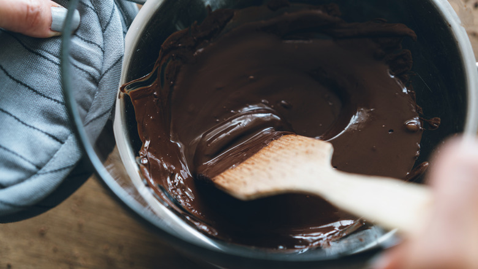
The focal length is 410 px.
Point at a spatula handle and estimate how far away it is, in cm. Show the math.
Position in the image: (378, 198)
Opposite edges: (309, 185), (428, 210)
Size in pixels = √((428 - 309)² + (210 - 185)²) = 122 px
True size ≈ 5.8 cm
Depth = focal length · true size / size in pixels = 410 · 5.8 / 122 = 19.5 cm
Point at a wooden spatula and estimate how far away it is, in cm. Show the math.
Position in the image: (325, 182)
Opposite edges: (211, 179), (428, 208)
Size in pixels = √((428 - 211)² + (208 - 179)²) = 219 px
True size ≈ 11.7 cm
Depth = focal length · true size / size in pixels = 410 · 11.7 / 219 = 21.9 cm
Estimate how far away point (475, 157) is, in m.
0.149
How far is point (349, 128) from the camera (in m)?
0.277
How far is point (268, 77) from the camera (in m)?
0.296
